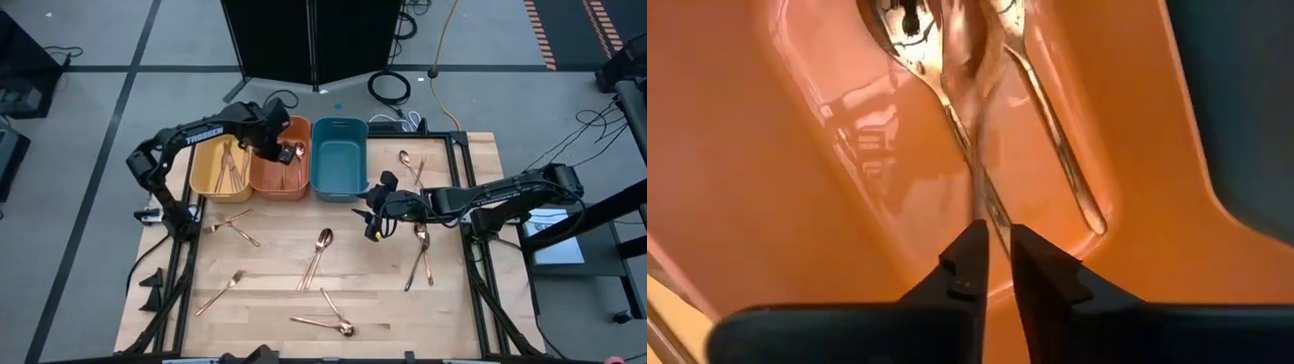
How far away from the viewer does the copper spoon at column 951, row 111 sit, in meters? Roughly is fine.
0.20
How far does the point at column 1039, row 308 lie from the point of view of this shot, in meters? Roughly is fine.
0.08
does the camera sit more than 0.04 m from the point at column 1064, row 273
yes
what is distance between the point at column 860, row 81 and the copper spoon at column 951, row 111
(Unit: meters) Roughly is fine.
0.05
